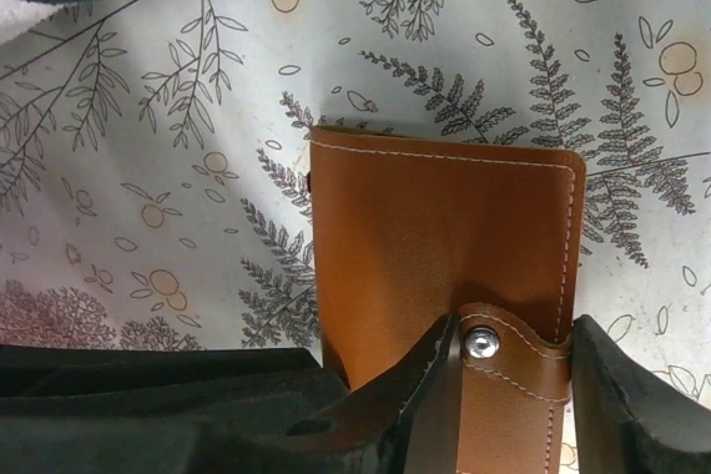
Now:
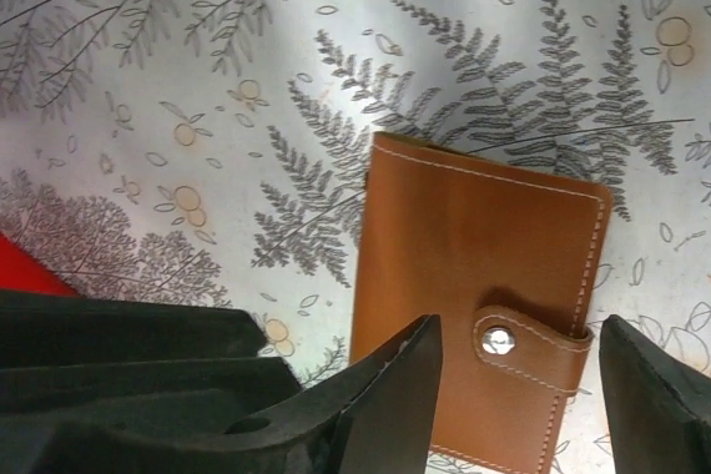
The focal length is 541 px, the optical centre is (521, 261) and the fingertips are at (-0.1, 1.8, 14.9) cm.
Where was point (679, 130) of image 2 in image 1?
[694, 165]
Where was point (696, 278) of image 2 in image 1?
out of view
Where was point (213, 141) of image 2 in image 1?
[184, 220]
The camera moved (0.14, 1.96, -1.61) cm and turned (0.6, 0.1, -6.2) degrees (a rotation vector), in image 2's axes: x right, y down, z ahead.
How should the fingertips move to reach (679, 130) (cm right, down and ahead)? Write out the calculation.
Match in image 1: (694, 165)
Lens distortion: small
Without the rotation = (694, 165) rotated by (-0.6, -0.1, 6.2) degrees = (702, 190)
Disparity in y = 190 - 130 = 60 px
Pixels from centre = 190 - 261 = -71 px
Depth = (focal length * move down - pixels from centre * move ahead) / disparity = (541 * 1.96 - (-71) * (-1.61)) / 60 = (1060.36 - 114.31) / 60 = 946.05 / 60 = 15.8 cm
Right of the camera = (x - centre x) * depth / focal length = (679 - 521) * 15.8 / 541 = 4.6 cm
Down from the camera = (y - centre y) * depth / focal length = (130 - 261) * 15.8 / 541 = -3.8 cm
Offset = (right, down, depth) - fingertips = (4.6, -3.8, 15.8) - (-0.1, 1.8, 14.9) = (4.7, -5.6, 0.9) cm
If I closed now, would that point be between the fingertips? no
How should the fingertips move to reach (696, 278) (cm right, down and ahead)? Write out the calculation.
Match in image 1: out of view, so can't triangulate
Depth by eye ≈ 16.9 cm
Right of the camera = (x - centre x) * depth / focal length = (696 - 521) * 16.9 / 541 = 5.5 cm
Down from the camera = (y - centre y) * depth / focal length = (278 - 261) * 16.9 / 541 = 0.5 cm
Offset = (right, down, depth) - fingertips = (5.5, 0.5, 16.9) - (-0.1, 1.8, 14.9) = (5.6, -1.3, 2.0) cm
If I closed now, would that point be between the fingertips? no
